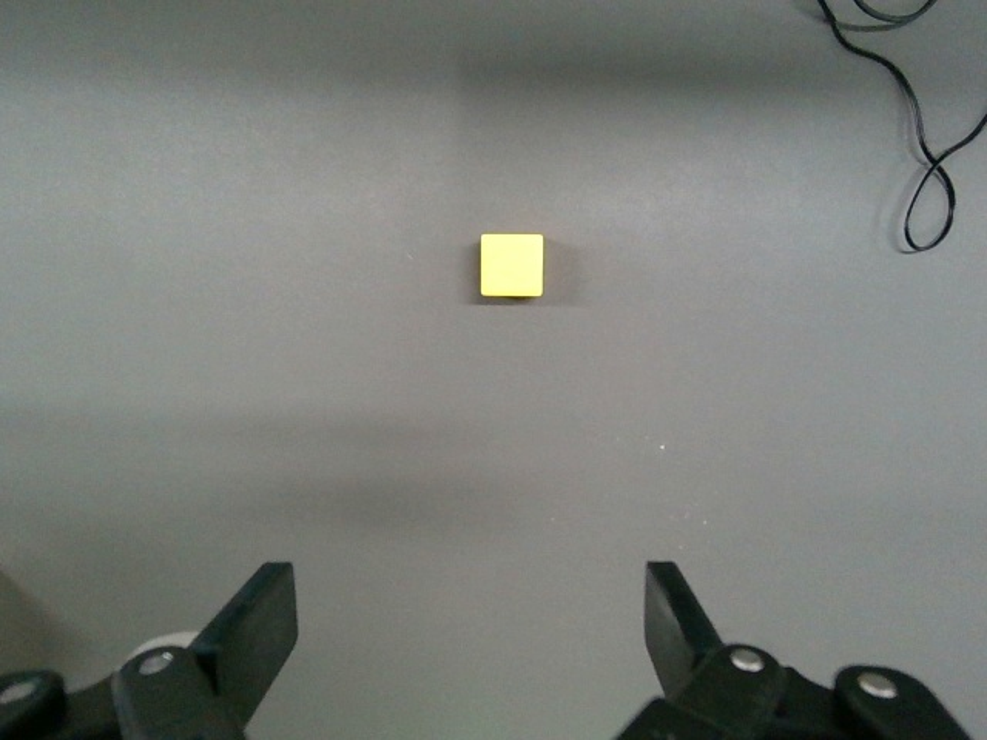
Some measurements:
Can the hand, opened 100 millimetres, get around the block? Answer yes or no.
yes
Say the depth of the block. [mm]
Maybe 478 millimetres.
